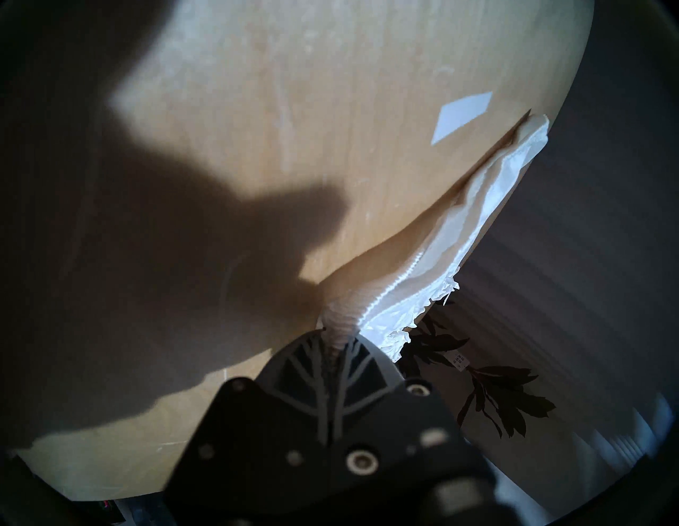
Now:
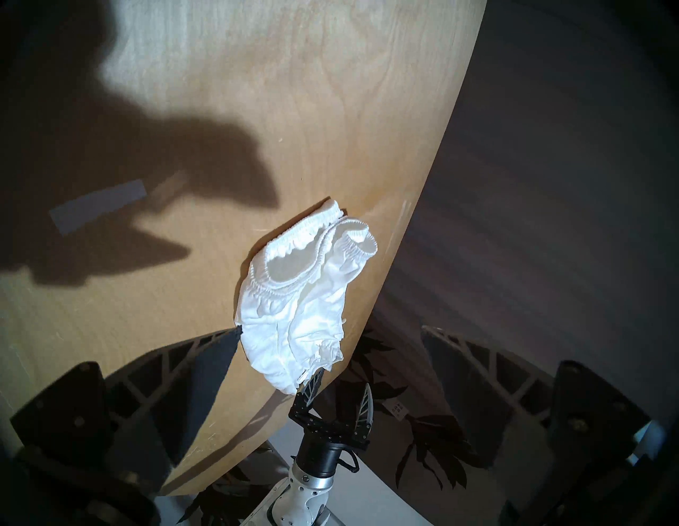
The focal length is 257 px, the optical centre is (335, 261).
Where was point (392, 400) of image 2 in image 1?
[453, 352]
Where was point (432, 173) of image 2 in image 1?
hidden
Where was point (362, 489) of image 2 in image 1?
hidden
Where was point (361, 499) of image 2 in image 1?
hidden
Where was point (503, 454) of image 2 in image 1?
on the gripper
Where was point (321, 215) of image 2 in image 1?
[523, 153]
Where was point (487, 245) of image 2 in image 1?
[563, 195]
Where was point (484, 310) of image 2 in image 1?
[555, 262]
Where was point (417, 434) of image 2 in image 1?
[478, 384]
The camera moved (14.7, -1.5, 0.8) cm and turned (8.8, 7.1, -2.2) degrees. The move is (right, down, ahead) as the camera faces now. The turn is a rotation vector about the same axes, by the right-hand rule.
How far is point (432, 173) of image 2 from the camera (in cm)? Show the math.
Match in image 1: hidden, so can't triangulate
Depth ≈ 89.0 cm
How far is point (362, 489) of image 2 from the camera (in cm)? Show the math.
Match in image 1: hidden, so can't triangulate
Depth ≈ 82.9 cm
